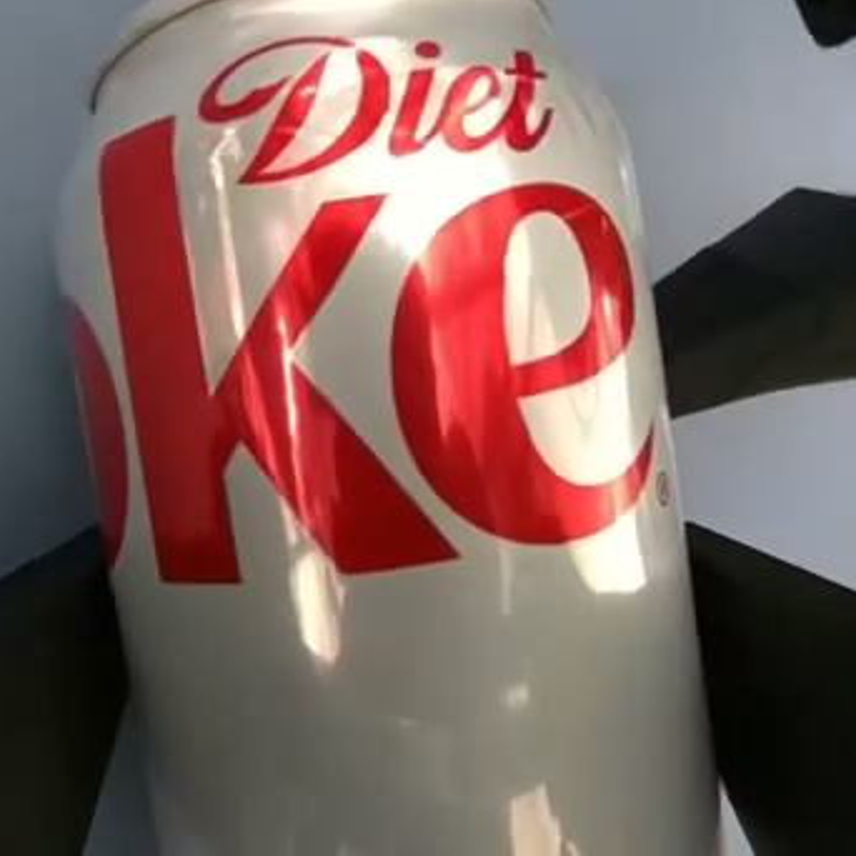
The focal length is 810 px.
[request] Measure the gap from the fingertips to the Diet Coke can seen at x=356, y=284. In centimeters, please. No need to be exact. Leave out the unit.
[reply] 5
